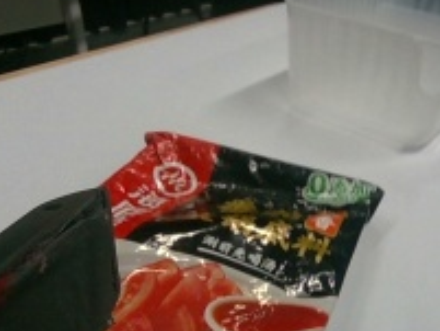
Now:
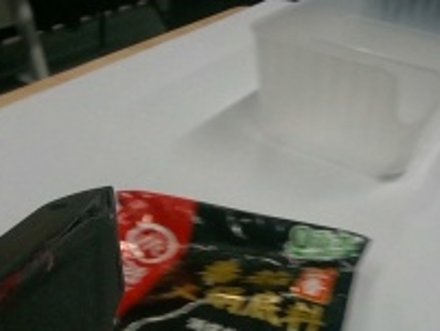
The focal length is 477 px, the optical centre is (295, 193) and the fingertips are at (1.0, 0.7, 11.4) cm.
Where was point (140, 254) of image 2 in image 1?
[163, 188]
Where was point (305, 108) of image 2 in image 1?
[331, 78]
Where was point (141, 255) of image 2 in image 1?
[164, 188]
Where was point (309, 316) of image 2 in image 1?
[318, 246]
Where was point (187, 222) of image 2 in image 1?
[210, 164]
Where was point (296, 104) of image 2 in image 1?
[323, 73]
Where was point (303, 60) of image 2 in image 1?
[331, 28]
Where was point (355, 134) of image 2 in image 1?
[378, 104]
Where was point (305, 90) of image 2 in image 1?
[332, 60]
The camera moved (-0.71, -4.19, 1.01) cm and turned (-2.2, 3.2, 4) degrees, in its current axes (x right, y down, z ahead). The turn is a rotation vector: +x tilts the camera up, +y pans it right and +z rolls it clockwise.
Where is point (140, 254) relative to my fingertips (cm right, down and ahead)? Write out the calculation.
Same point in image 1: (163, 188)
Lens distortion: small
With the camera's turn undone = (163, 188) rotated by (2.2, -3.2, -4) degrees = (133, 180)
Disparity in y = 180 - 254 = -74 px
Pixels from centre = 180 - 193 = -13 px
Depth = (focal length · move down - pixels from centre · move ahead) / disparity = (477 · (-4.19) - (-13) · 1.01) / (-74) = (-1998.63 - (-13.13)) / (-74) = -1985.5 / (-74) = 26.8 cm
Right of the camera = (x - centre x) · depth / focal length = (140 - 295) · 26.8 / 477 = -8.7 cm
Down from the camera = (y - centre y) · depth / focal length = (254 - 193) · 26.8 / 477 = 3.4 cm
From the fingertips = (right, down, depth) - fingertips = (-8.7, 3.4, 26.8) - (1.0, 0.7, 11.4) = (-9.7, 2.7, 15.4) cm
Is that point where the fingertips would close? no
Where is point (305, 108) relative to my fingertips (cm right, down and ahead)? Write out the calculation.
Same point in image 1: (331, 78)
Lens distortion: small
With the camera's turn undone = (331, 78) rotated by (2.2, -3.2, -4) degrees = (296, 57)
Disparity in y = 57 - 108 = -51 px
Pixels from centre = 57 - 193 = -136 px
Depth = (focal length · move down - pixels from centre · move ahead) / disparity = (477 · (-4.19) - (-136) · 1.01) / (-51) = (-1998.63 - (-137.36)) / (-51) = -1861.27 / (-51) = 36.5 cm
Right of the camera = (x - centre x) · depth / focal length = (305 - 295) · 36.5 / 477 = 0.8 cm
Down from the camera = (y - centre y) · depth / focal length = (108 - 193) · 36.5 / 477 = -6.5 cm
From the fingertips = (right, down, depth) - fingertips = (0.8, -6.5, 36.5) - (1.0, 0.7, 11.4) = (-0.2, -7.2, 25.1) cm
Is that point where the fingertips would close? no
